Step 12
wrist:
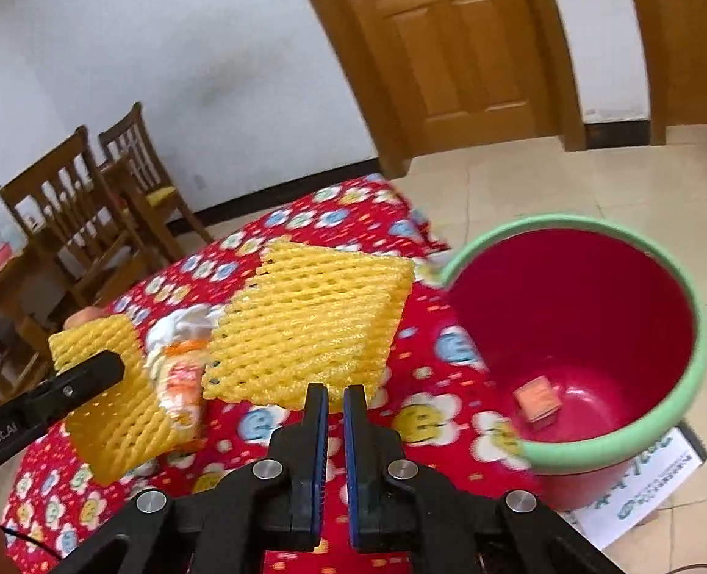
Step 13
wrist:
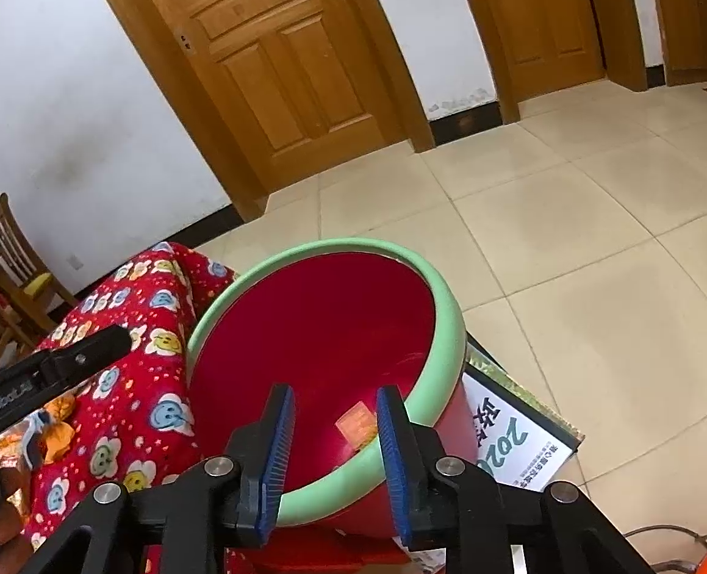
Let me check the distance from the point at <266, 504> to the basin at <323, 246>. 284 mm.
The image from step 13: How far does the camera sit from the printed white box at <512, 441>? 371 mm.
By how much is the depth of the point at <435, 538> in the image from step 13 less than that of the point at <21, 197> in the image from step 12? 700 mm.
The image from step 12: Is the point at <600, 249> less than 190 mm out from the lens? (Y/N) N.
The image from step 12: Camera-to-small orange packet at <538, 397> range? 406 mm.
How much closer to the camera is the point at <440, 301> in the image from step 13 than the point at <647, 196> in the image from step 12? 797 mm.
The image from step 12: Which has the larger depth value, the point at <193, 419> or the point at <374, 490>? The point at <193, 419>.
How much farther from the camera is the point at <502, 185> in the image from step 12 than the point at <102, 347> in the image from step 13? 1246 mm.
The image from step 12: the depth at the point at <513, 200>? 1298 mm.
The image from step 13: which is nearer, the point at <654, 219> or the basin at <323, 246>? The basin at <323, 246>.
